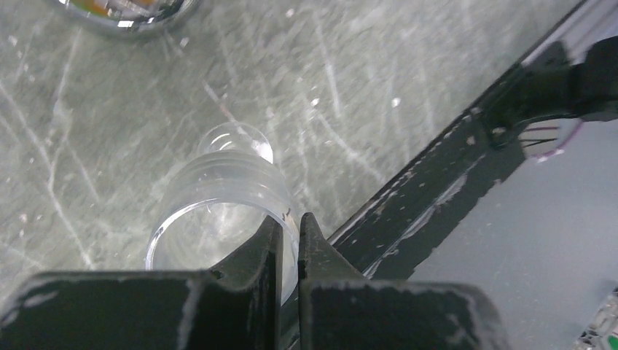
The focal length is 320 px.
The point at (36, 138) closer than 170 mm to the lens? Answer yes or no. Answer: no
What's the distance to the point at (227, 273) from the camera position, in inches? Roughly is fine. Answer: 3 in
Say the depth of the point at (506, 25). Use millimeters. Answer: 437 mm
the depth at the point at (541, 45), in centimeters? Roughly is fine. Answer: 46 cm
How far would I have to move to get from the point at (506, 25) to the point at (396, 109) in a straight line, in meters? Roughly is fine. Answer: 0.22 m
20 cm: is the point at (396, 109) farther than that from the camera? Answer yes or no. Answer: yes
